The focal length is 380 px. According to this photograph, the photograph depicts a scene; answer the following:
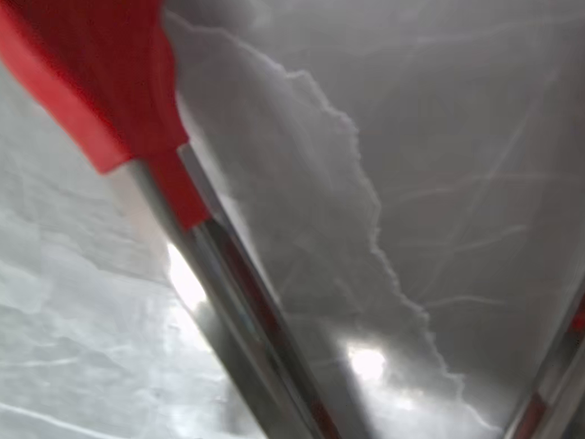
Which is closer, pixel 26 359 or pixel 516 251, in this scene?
pixel 516 251

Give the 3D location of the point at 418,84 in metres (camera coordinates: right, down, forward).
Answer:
(0.025, -0.025, 0.072)

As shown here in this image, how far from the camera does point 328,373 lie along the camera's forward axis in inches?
3.69

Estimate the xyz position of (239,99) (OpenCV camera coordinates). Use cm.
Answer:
(-1.0, -2.3, 8.2)

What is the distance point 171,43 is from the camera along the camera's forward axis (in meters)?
0.08

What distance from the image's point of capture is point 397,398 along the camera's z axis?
9.1 cm

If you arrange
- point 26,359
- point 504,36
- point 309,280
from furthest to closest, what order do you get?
point 26,359 > point 309,280 > point 504,36

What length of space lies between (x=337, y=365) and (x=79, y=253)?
0.221ft

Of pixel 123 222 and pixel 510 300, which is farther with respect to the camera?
pixel 123 222

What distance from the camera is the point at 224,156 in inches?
3.40

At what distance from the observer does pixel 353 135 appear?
78 mm

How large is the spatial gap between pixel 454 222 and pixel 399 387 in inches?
1.66

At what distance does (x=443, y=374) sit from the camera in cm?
8.6

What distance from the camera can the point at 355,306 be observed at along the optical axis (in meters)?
0.09

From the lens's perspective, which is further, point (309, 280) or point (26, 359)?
point (26, 359)

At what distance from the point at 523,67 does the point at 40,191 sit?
0.11 meters

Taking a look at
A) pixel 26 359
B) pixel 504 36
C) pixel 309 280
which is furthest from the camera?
pixel 26 359

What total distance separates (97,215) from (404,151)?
0.07 meters

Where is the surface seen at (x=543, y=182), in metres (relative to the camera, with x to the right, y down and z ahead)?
(0.052, -0.007, 0.069)

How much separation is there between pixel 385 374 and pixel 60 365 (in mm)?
87

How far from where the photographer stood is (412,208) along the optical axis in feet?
0.26

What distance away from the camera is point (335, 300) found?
0.289ft

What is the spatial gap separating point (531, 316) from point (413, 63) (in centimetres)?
5.8
